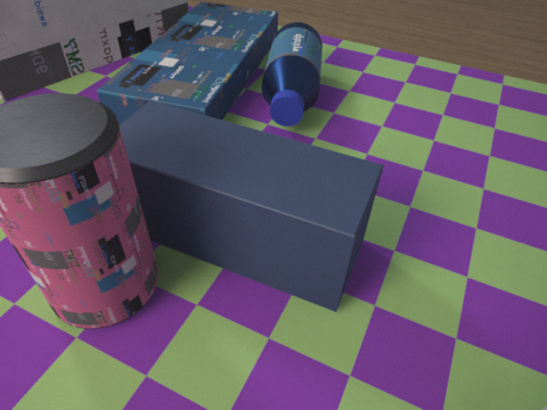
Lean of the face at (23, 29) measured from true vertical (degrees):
0 degrees
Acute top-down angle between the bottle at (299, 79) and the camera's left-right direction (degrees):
84 degrees
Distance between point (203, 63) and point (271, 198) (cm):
24.7 centimetres
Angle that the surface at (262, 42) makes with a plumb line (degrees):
1 degree
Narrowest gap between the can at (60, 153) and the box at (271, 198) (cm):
1.0 centimetres
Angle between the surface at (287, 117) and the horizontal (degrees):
90 degrees
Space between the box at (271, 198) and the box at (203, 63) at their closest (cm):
5.5 centimetres
